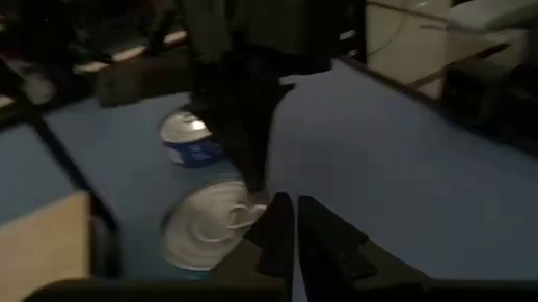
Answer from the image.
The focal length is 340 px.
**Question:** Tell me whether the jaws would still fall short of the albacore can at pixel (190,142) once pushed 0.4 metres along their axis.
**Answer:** No.

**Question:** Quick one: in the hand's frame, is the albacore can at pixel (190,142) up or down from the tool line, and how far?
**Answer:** 0.045 metres down.

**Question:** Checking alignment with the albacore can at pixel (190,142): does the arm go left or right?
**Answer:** Left.

